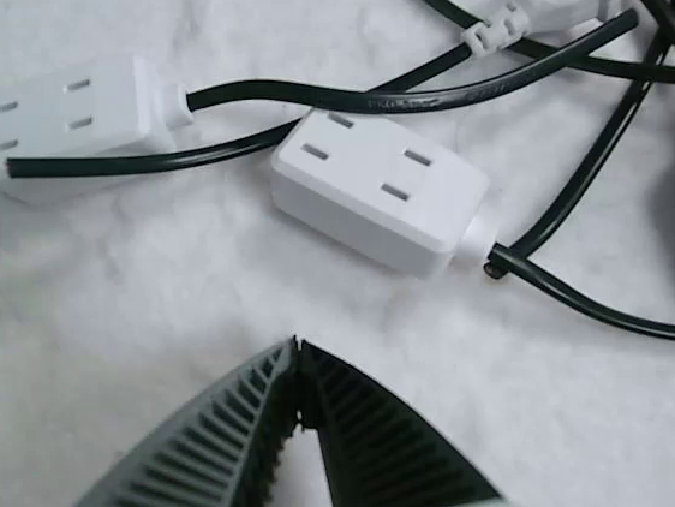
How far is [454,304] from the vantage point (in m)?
0.140

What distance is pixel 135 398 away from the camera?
0.143 meters

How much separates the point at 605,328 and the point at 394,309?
0.052m

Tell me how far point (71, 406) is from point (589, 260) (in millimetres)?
140

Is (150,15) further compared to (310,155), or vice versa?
(150,15)

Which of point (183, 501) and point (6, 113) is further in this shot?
point (6, 113)

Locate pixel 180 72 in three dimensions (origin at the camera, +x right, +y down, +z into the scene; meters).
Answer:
(-0.047, -0.054, 0.162)

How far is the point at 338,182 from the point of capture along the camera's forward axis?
12.6cm

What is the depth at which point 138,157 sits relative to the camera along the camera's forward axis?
0.133 meters

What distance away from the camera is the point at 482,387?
13.6 centimetres

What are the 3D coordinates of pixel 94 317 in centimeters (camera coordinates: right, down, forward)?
(-6.7, 1.8, 14.8)

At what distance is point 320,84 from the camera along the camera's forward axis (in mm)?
157

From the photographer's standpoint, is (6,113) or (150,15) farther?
(150,15)

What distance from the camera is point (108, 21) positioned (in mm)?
168

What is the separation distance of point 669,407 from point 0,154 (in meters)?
0.177

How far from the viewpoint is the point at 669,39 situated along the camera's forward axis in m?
0.148

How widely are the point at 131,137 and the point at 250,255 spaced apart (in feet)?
0.141

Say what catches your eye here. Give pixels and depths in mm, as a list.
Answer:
- table [88,320]: 148 mm
- white outlet socket [378,189]: 126 mm
